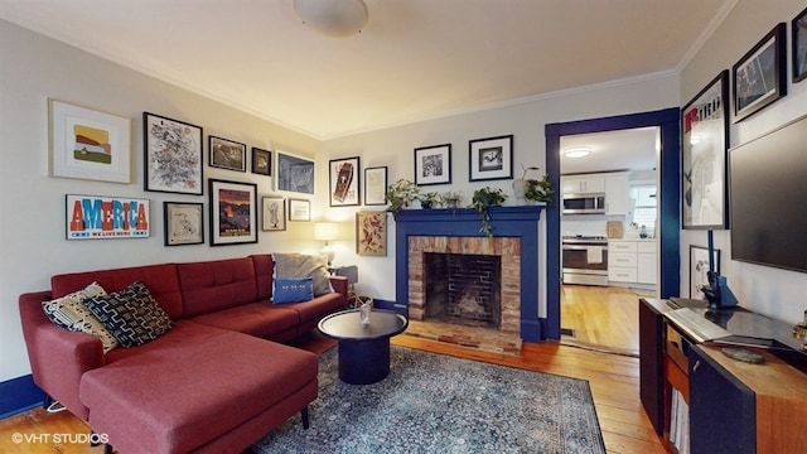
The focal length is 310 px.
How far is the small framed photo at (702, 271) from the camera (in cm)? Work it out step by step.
Edges: (702, 246), (701, 299)
Physical size ≈ 39.2 cm
Apparent size = √((702 − 701)² + (299 − 246)²) = 53 px
Depth = focal length × physical size ÷ apparent size = 310 × 39.2 ÷ 53 = 229.3 cm
